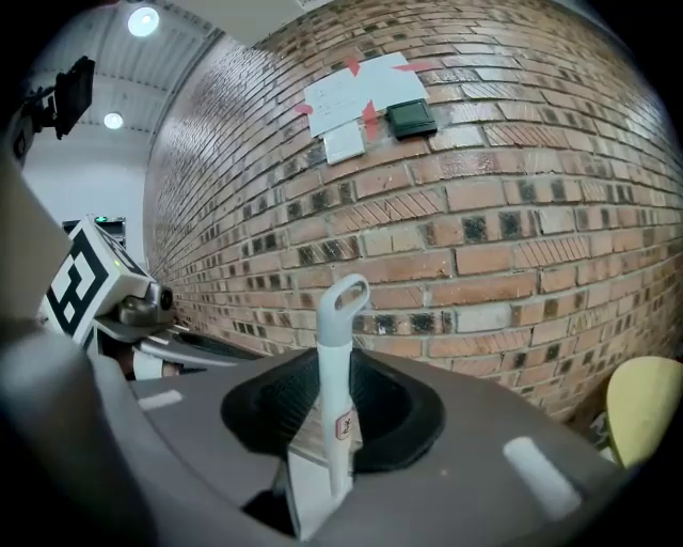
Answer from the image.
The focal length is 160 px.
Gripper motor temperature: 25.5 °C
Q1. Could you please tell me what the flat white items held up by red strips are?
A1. They look like sheets of paper taped to the brick wall.

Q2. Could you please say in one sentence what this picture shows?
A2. It shows a wide-angle indoor view of a white object with a looped grey handle above a grey surface, in front of a brick wall.

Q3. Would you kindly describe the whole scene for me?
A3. A grey surface stands in front of a brick wall, with a black piece and an upright white object with a looped grey top in the middle. Papers are taped to the wall with red strips, next to a small dark green item. On the left is a box with a black and white marker pattern, and a yellow rounded object is at the right edge.

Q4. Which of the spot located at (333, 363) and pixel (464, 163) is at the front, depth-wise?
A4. The spot located at (333, 363).

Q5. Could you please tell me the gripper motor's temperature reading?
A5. It is 25.5 °C.

